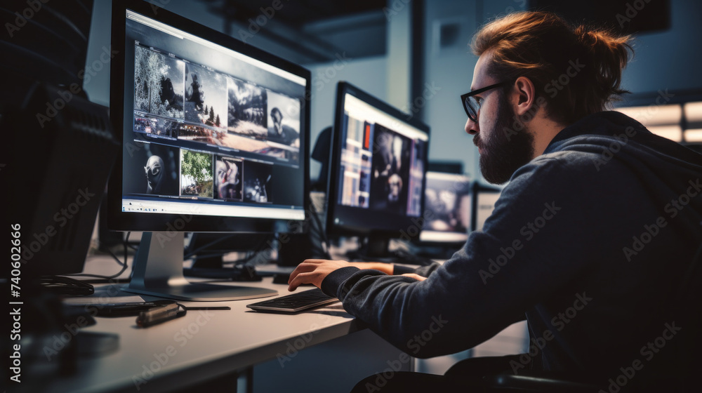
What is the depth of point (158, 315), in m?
0.598
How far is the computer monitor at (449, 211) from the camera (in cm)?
239.6
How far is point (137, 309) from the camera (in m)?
0.641
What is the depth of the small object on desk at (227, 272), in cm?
119.2
